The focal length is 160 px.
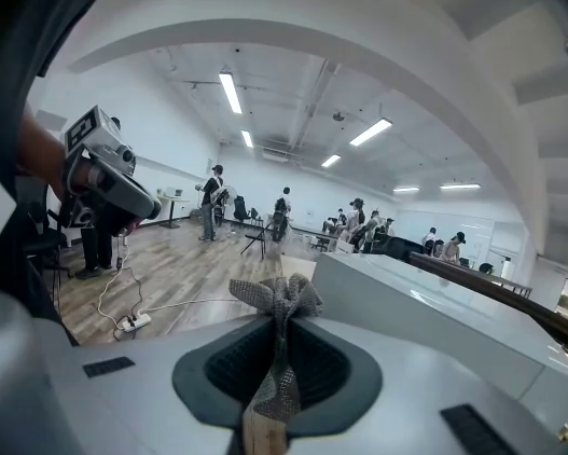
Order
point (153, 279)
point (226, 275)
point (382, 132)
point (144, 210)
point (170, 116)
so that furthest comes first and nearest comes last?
1. point (382, 132)
2. point (170, 116)
3. point (226, 275)
4. point (153, 279)
5. point (144, 210)

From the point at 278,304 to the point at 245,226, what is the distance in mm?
5908

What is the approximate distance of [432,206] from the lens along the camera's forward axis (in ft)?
14.05

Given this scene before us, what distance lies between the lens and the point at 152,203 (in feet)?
0.50

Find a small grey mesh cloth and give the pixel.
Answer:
(277, 304)

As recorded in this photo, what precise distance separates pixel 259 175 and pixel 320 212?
2603mm

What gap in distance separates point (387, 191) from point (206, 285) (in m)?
6.44

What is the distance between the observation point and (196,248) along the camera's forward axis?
281.8cm

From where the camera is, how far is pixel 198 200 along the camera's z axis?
520.3cm

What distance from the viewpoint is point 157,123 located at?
2.48 meters

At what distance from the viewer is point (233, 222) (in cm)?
580.3

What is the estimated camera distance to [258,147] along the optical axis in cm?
558.4

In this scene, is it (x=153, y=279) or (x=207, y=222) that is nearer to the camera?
(x=153, y=279)

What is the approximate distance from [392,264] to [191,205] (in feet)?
18.69

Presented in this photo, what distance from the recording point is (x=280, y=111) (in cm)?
356.4

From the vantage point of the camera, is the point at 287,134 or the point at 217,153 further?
the point at 217,153

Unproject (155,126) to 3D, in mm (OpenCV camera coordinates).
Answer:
(-2541, -2029, 2465)

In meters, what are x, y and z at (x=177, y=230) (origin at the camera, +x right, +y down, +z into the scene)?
(-2.592, 0.048, 3.555)
